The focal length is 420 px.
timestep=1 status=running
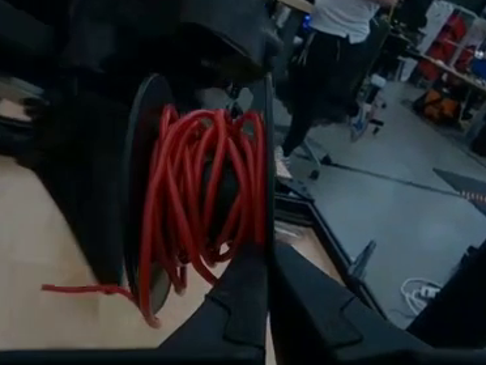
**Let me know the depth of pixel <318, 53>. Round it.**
about 263 centimetres

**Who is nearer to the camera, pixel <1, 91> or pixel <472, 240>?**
pixel <1, 91>

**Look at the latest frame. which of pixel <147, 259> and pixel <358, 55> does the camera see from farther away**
pixel <358, 55>

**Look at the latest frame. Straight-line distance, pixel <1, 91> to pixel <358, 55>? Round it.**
about 278 centimetres

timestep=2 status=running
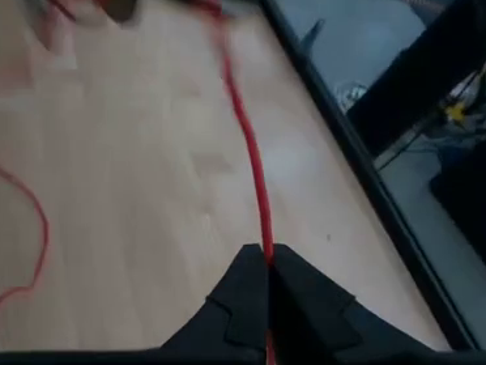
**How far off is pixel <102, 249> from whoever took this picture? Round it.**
about 31 centimetres

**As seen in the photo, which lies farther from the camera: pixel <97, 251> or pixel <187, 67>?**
pixel <187, 67>

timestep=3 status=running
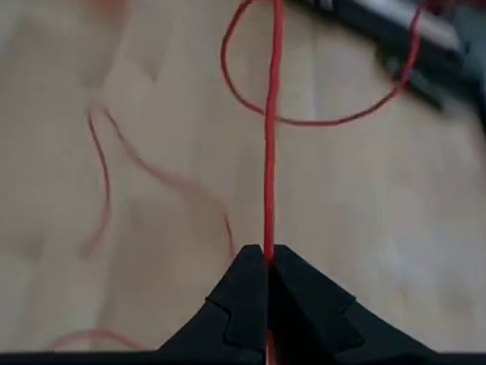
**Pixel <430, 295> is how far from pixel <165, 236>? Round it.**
about 26 centimetres

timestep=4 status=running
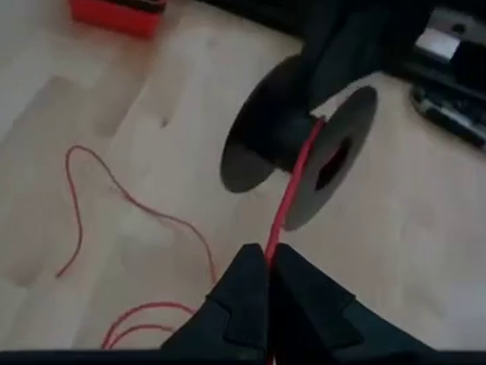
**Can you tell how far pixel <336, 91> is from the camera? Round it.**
about 21 centimetres

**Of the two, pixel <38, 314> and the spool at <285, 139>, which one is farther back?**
pixel <38, 314>

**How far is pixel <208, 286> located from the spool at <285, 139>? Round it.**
about 20 centimetres

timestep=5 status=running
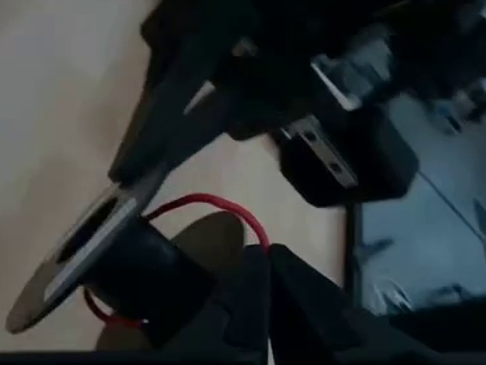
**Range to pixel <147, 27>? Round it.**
about 18 centimetres

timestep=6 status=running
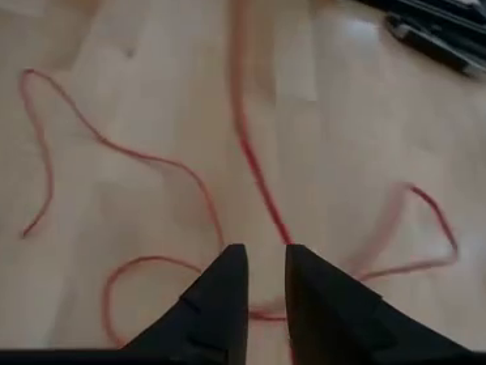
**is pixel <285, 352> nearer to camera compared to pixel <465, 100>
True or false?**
true

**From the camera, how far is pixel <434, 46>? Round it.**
about 53 centimetres

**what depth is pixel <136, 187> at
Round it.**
about 28 centimetres

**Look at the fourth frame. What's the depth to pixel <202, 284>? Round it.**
about 34 centimetres

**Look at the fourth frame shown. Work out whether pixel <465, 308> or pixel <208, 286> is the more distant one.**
pixel <465, 308>

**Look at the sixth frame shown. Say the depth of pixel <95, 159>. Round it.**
about 29 centimetres

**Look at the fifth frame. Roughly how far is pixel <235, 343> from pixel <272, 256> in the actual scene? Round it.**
about 4 centimetres

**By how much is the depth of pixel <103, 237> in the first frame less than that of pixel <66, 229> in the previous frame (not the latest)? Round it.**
14 centimetres

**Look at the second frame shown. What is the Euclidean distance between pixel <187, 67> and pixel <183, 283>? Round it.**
about 26 centimetres

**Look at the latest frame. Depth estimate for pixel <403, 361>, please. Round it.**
about 5 centimetres

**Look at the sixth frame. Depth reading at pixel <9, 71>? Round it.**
about 30 centimetres

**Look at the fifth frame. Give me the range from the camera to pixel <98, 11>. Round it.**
about 43 centimetres

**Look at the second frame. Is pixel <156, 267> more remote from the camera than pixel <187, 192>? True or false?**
false

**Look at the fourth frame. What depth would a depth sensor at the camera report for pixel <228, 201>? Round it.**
about 40 centimetres

